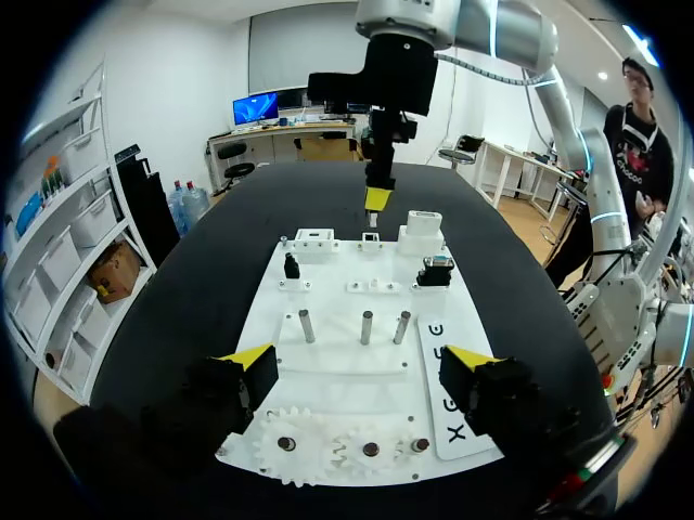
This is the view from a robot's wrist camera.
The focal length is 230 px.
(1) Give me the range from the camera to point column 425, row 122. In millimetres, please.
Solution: 2296 millimetres from the camera.
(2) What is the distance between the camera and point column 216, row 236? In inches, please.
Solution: Somewhere near 14 inches.
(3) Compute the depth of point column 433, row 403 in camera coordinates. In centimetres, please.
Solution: Point column 433, row 403 sits about 16 centimetres away.
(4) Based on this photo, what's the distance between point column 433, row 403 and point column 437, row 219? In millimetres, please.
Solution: My estimate is 216 millimetres.
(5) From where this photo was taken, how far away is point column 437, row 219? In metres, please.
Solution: 0.28 metres.
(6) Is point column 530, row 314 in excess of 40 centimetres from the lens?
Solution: No
